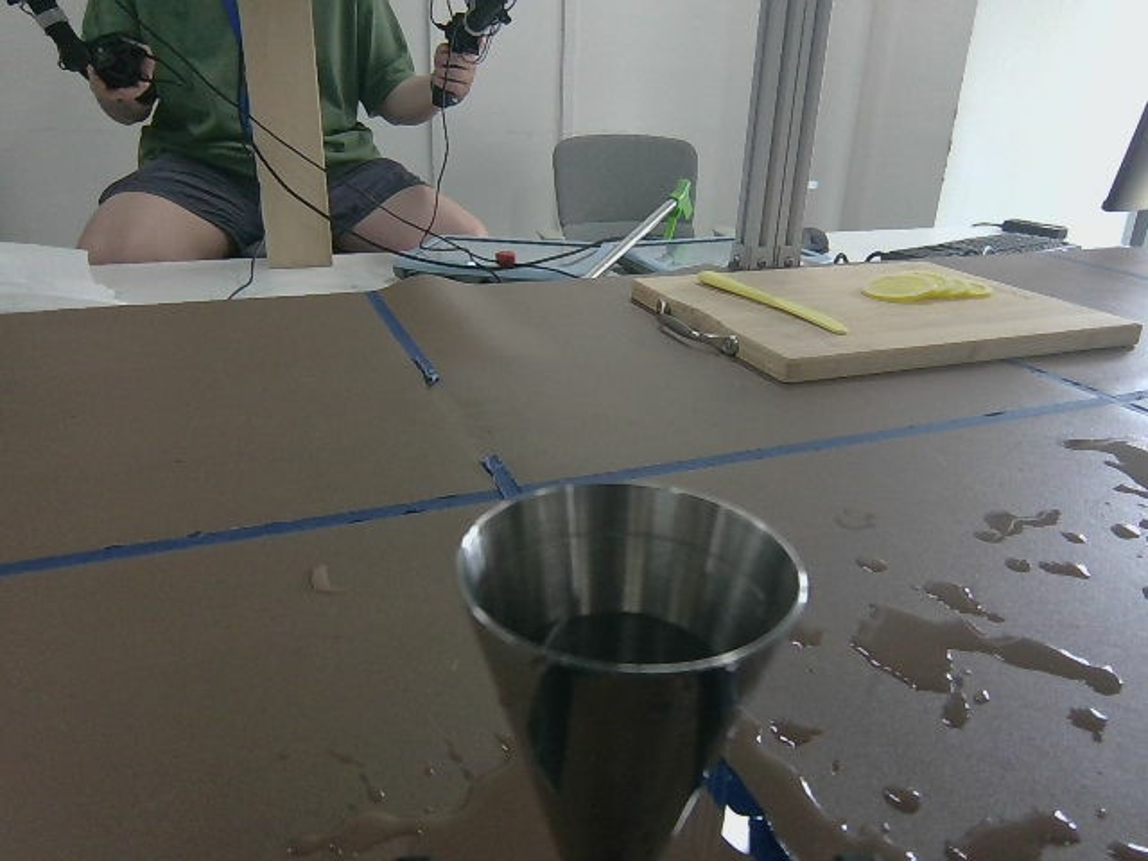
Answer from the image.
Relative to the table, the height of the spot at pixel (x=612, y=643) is 9.5cm.
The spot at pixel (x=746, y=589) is 10.9cm above the table.
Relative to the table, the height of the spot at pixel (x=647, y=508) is 11.6cm.
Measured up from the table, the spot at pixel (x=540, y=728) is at 9.6cm.
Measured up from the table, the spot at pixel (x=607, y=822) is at 7.7cm.
